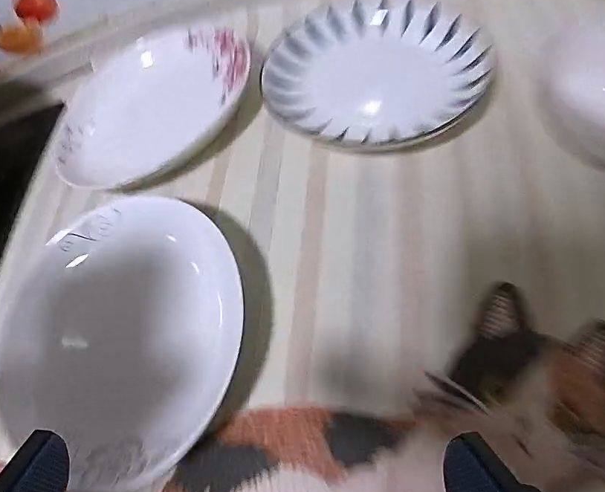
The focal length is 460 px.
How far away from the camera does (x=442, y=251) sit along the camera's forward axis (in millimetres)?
263

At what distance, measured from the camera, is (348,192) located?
0.982 ft

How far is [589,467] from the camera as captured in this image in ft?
0.603

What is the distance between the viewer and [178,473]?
0.235 m

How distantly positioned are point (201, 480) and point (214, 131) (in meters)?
0.252

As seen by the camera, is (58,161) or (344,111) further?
(58,161)

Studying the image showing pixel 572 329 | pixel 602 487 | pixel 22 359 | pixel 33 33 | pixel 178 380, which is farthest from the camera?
pixel 33 33

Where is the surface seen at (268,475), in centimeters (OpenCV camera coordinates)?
(-1.6, 12.2, 22.5)

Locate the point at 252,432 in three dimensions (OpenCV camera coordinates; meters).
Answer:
(-0.027, 0.102, 0.240)

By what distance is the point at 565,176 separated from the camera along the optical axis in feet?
0.868

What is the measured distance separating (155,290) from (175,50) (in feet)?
0.920

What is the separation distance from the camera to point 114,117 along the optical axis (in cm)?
41.6

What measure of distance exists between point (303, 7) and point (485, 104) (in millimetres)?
214

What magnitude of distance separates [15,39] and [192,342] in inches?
19.25

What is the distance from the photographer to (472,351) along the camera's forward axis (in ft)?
0.759

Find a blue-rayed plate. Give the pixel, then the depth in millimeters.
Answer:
(377, 71), 346 millimeters

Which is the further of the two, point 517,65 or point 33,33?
point 33,33

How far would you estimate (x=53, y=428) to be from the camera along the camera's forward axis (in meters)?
0.270
